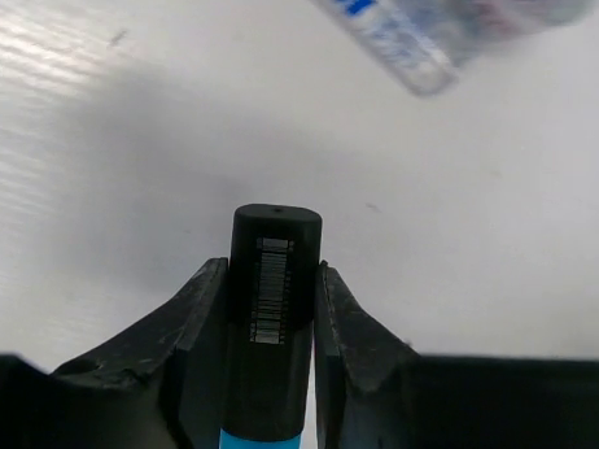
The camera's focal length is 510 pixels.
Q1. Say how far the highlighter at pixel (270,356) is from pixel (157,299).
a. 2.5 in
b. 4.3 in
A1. b.

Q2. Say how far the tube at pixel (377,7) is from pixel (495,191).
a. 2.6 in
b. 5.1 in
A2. b.

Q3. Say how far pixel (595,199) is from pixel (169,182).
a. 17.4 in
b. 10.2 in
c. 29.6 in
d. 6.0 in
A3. b.

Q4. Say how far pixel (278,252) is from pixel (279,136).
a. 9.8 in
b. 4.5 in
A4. b.

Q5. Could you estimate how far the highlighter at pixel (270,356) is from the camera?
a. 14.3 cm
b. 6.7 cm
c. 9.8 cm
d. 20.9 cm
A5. a.

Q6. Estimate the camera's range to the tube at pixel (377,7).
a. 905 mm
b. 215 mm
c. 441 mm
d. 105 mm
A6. b.

